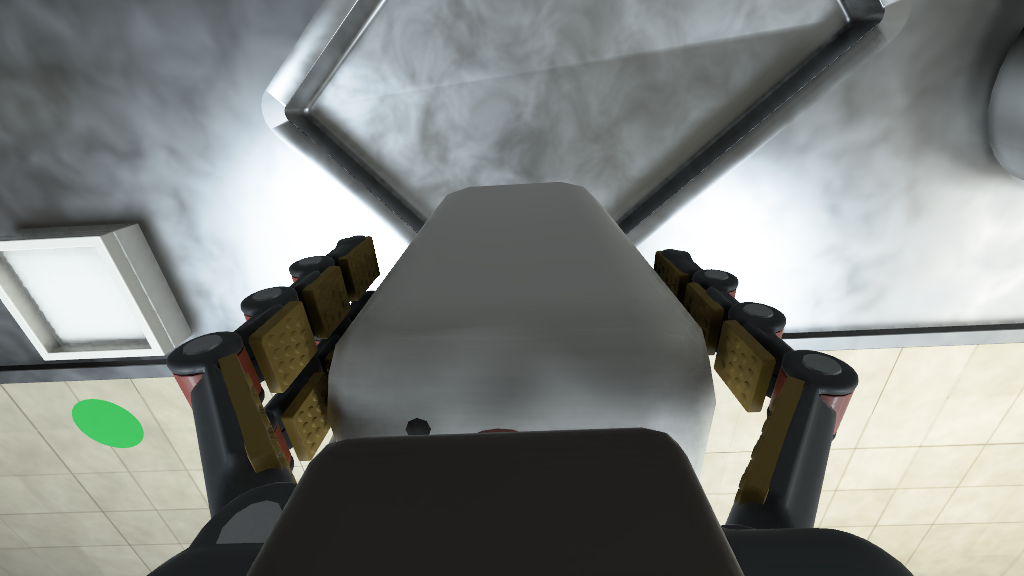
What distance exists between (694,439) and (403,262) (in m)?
0.112

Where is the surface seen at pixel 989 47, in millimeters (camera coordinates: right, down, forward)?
(498, -251, 408)

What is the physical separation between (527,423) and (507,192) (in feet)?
0.544

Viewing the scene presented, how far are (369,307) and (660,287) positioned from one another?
0.291 feet

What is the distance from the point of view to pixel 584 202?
0.694 ft

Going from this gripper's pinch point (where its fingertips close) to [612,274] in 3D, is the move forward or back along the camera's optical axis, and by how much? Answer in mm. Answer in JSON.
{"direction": "back", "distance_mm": 48}

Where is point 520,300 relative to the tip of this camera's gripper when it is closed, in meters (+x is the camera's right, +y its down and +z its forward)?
(0.000, 0.006, -0.059)

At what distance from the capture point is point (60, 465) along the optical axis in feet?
6.462

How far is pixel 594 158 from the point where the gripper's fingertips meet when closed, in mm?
337

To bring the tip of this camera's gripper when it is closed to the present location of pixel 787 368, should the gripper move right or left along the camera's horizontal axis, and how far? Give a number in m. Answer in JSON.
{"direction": "right", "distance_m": 0.065}

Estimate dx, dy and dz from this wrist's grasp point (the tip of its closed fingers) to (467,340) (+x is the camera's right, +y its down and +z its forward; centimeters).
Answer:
(-1.3, 1.6, -6.8)

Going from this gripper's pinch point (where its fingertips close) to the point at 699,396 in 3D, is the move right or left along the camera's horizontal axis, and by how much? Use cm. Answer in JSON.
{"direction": "right", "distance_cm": 4.7}

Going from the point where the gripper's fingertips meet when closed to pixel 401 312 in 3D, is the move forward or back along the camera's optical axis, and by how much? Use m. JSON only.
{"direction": "back", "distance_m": 0.059}

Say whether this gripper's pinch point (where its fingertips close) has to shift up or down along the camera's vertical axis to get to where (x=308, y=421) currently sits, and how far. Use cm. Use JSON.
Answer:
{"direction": "down", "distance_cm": 4.2}

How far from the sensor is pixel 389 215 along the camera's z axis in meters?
0.446

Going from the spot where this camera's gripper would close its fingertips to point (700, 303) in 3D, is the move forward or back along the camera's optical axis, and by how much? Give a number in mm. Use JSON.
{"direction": "back", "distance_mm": 39}

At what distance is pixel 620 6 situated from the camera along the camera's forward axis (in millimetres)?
391

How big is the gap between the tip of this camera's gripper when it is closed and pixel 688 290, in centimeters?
6.8

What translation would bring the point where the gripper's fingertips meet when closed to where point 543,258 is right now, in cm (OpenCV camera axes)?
(0.9, -0.7, -3.3)

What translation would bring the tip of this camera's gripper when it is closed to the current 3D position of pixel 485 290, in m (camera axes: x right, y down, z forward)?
(-0.010, 0.004, -0.053)
